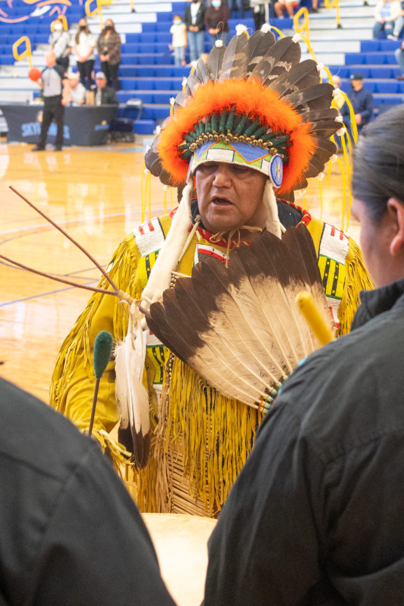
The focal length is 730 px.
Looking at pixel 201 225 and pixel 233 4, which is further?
pixel 233 4

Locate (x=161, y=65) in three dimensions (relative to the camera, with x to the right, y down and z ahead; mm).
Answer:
(-878, -5194, 16078)

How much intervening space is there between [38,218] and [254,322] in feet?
19.1

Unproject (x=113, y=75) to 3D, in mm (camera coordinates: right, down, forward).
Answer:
(-1810, -4645, 14977)

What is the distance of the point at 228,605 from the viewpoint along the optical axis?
92cm

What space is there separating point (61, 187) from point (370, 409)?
332 inches

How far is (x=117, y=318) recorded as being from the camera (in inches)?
76.1

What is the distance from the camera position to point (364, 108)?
38.2 ft

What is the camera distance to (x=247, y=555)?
89 centimetres

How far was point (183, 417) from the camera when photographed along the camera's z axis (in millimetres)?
1858

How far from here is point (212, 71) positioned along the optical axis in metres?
1.99

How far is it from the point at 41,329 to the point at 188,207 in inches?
99.8

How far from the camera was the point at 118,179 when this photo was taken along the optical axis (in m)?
9.74

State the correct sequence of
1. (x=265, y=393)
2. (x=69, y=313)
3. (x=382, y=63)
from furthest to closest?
1. (x=382, y=63)
2. (x=69, y=313)
3. (x=265, y=393)

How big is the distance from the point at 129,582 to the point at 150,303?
1221mm

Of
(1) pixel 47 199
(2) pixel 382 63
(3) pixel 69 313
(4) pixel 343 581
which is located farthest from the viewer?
(2) pixel 382 63

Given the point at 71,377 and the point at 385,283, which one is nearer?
the point at 385,283

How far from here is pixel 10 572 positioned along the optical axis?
0.58m

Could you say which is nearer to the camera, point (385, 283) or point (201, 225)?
point (385, 283)

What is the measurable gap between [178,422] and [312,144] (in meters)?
0.84

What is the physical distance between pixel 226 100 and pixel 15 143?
43.2 feet

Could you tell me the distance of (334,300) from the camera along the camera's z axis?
6.39 ft

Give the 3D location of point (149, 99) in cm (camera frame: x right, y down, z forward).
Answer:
(-107, -417, 1503)
